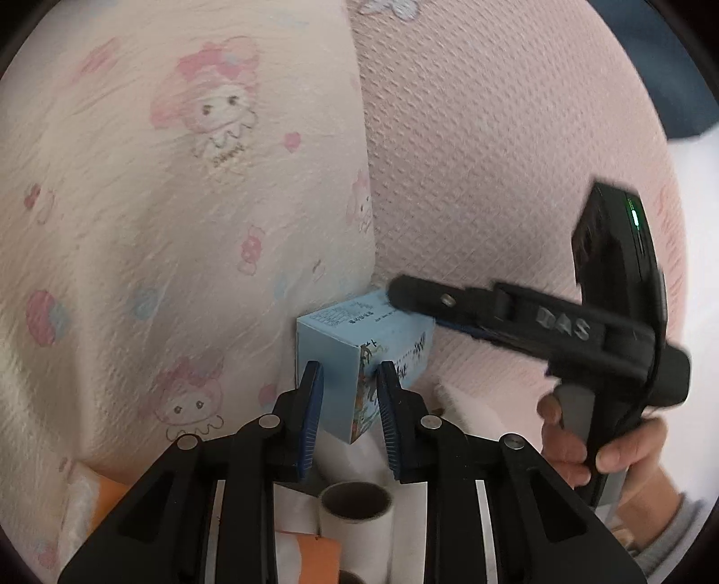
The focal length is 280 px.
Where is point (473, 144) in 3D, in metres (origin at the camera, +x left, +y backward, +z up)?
(-0.083, -0.155, 0.105)

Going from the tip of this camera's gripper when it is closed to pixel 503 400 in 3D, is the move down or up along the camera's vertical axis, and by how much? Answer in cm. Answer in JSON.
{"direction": "down", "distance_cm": 9.0}

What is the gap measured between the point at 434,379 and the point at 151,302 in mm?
244

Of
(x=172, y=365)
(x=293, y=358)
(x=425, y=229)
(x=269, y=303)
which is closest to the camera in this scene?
(x=172, y=365)

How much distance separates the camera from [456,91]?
0.137 metres

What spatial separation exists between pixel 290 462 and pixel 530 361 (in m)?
0.286

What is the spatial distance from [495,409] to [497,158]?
0.284 meters

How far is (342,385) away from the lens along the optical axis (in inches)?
5.00

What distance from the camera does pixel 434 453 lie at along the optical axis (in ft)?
0.220

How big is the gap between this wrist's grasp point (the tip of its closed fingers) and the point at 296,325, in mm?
35

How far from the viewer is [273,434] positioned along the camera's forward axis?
72 mm

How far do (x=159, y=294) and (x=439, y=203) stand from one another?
6.81 inches

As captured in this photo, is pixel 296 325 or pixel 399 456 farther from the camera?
pixel 296 325

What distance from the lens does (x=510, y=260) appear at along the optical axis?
196mm

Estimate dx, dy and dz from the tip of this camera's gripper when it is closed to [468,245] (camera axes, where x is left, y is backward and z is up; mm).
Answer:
(-87, -61, 74)

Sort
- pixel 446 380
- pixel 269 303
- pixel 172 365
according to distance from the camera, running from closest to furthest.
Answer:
1. pixel 172 365
2. pixel 269 303
3. pixel 446 380

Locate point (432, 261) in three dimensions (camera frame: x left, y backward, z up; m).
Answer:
(-0.059, -0.200, 0.027)

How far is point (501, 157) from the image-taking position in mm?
158

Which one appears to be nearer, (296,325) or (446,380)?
(296,325)

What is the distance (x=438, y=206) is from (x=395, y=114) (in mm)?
70

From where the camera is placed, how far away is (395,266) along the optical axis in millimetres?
201

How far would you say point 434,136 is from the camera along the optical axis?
154mm

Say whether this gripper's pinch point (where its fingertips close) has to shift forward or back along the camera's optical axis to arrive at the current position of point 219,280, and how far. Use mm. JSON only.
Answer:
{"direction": "back", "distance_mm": 44}

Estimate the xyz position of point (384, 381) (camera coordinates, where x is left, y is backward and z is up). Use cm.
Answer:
(-1.3, -11.0, -3.5)

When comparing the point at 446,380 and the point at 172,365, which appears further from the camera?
the point at 446,380

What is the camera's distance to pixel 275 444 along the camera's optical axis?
72mm

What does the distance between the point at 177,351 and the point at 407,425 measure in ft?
0.257
